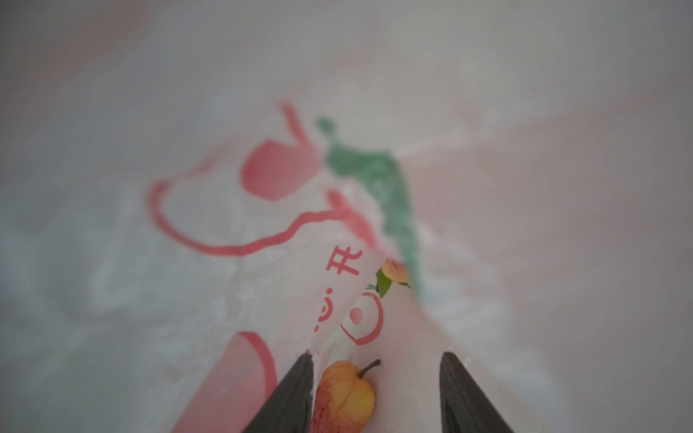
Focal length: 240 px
Could you estimate how far pixel [271, 400] is from the camera? Answer in mm. Approximately 63 mm
Taking depth into account, what's the distance between pixel [284, 392] and pixel [465, 368]? Answer in mm. Approximately 52 mm
Depth estimate for pixel [465, 368], please. Answer in mm. Approximately 72 mm
Guess how far pixel [284, 392] is from the lens. Answer in mm. Approximately 66 mm
Check whether the distance from the camera to pixel [300, 395] exceeds 100 mm. Write 1 for yes and 0 for no. 0
What's the depth of pixel [456, 377] in this frame? Answer in mm. Approximately 70 mm
how far is it pixel [271, 400] to pixel [300, 395]
Answer in mm. Approximately 8 mm
